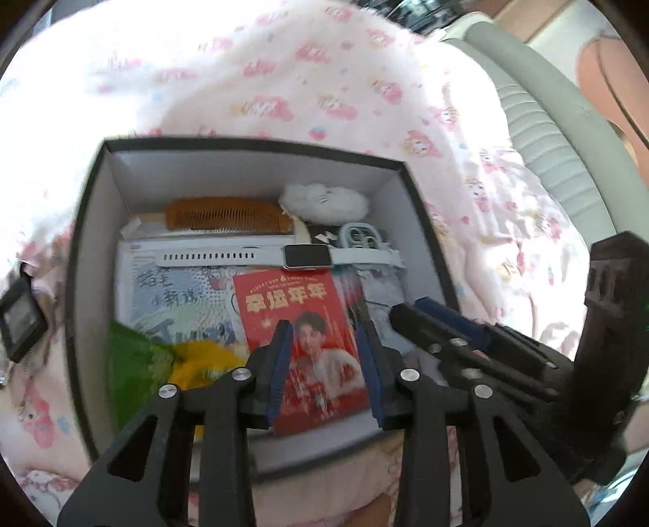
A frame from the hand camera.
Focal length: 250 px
Find the distance between the surface at x=220, y=298 and the camera.
[a] 9.7 cm [b] 19.0 cm
b
The surface at x=422, y=96: less than 20 cm from camera?
[a] Yes [b] No
b
Quick one: depth of the surface at x=166, y=125?
[a] 14.9 cm [b] 23.8 cm
b
Looking at this photo, what's the depth of the surface at x=260, y=304?
[a] 42.1 cm [b] 89.1 cm [c] 19.8 cm
c
Depth to the surface at x=318, y=351, please.
[a] 20.0 cm [b] 9.3 cm
a
From where this photo was taken, how far away is the surface at x=163, y=290?
[a] 9.1 cm [b] 17.4 cm
b
Please report the distance between the lens and the surface at x=515, y=312.
[a] 93.3 cm [b] 55.2 cm [c] 32.7 cm
c
